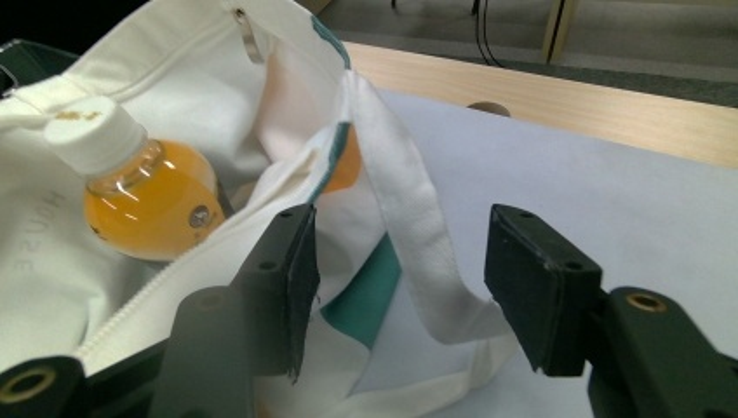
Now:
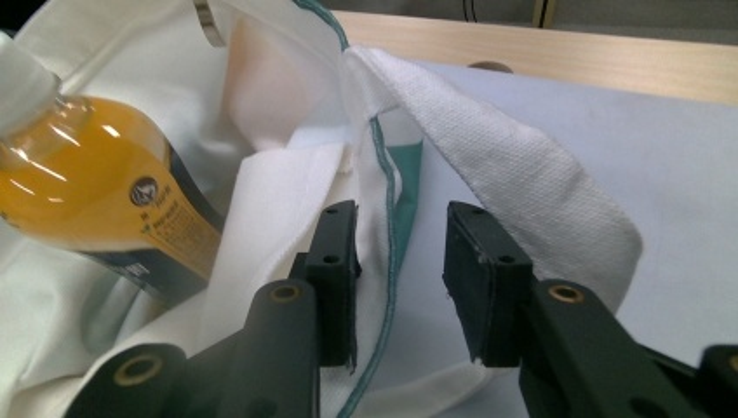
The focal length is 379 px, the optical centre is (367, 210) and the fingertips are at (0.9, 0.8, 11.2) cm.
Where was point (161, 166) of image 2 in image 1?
[211, 195]
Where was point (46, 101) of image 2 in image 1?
[138, 149]
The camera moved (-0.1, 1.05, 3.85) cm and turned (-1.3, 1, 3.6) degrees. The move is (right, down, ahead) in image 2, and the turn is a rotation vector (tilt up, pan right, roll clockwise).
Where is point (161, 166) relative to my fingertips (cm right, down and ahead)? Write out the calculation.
Match in image 1: (211, 195)
Lens distortion: small
With the camera's turn undone = (211, 195) rotated by (1.3, -1, -3.6) degrees = (202, 196)
Parallax in x = 202 - 161 = 41 px
Pixels from centre = 202 - 367 = -165 px
Depth = (focal length · move right - pixels from centre · move ahead) / parallax = (379 · (-0.1) - (-165) · 3.85) / 41 = (-37.9 - (-635.25)) / 41 = 597.35 / 41 = 14.6 cm
Right of the camera = (x - centre x) · depth / focal length = (161 - 367) · 14.6 / 379 = -7.9 cm
Down from the camera = (y - centre y) · depth / focal length = (166 - 210) · 14.6 / 379 = -1.7 cm
From the fingertips = (right, down, depth) - fingertips = (-7.9, -1.7, 14.6) - (0.9, 0.8, 11.2) = (-8.8, -2.5, 3.4) cm
Between the fingers? no
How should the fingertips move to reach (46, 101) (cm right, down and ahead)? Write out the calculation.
Match in image 1: (138, 149)
Lens distortion: small
With the camera's turn undone = (138, 149) rotated by (1.3, -1, -3.6) degrees = (124, 154)
Parallax in x = 124 - 46 = 78 px
Pixels from centre = 124 - 367 = -243 px
Depth = (focal length · move right - pixels from centre · move ahead) / parallax = (379 · (-0.1) - (-243) · 3.85) / 78 = (-37.9 - (-935.55)) / 78 = 897.65 / 78 = 11.5 cm
Right of the camera ≈ -9.9 cm
Down from the camera ≈ -3.3 cm
From the fingertips = (right, down, depth) - fingertips = (-9.9, -3.3, 11.5) - (0.9, 0.8, 11.2) = (-10.8, -4.1, 0.3) cm
Between the fingers? no
